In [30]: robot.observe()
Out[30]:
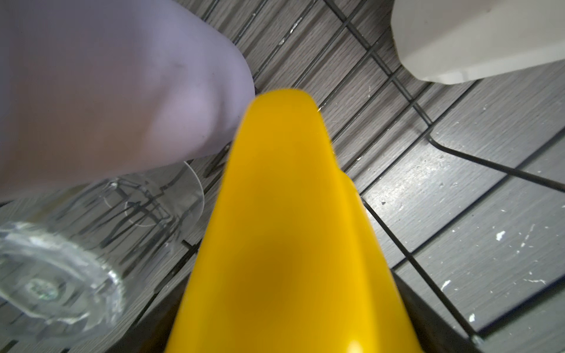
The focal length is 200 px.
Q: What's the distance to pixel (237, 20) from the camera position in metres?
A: 0.158 metres
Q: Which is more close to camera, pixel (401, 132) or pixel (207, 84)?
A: pixel (207, 84)
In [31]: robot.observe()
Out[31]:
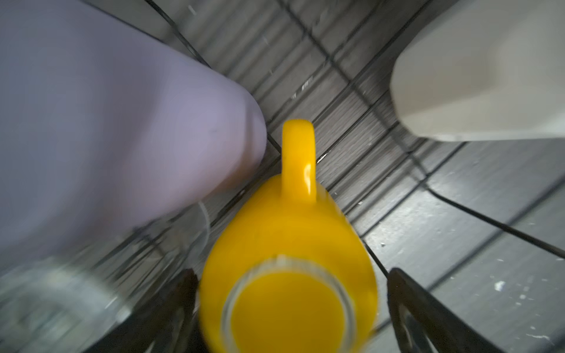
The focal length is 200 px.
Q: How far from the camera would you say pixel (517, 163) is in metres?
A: 0.190 metres
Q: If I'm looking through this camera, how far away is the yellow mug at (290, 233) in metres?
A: 0.073 metres
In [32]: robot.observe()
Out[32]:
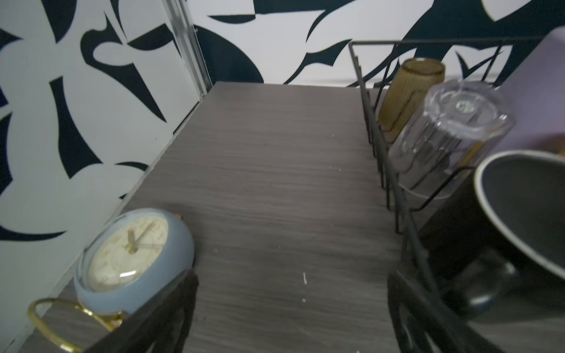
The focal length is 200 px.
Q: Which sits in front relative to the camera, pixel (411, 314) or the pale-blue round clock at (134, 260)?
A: pixel (411, 314)
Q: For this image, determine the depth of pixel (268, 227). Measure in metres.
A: 0.235 metres
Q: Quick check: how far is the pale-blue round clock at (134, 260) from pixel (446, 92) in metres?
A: 0.317 metres
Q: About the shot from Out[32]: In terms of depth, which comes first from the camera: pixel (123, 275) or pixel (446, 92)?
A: pixel (123, 275)
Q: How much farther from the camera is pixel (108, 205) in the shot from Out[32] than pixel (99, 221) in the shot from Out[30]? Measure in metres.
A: 0.216 metres
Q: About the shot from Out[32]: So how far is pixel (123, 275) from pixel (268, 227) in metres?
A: 0.134 metres
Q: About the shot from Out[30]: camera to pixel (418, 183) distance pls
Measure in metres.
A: 0.194 metres
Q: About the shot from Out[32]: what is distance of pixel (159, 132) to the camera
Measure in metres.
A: 0.403 metres
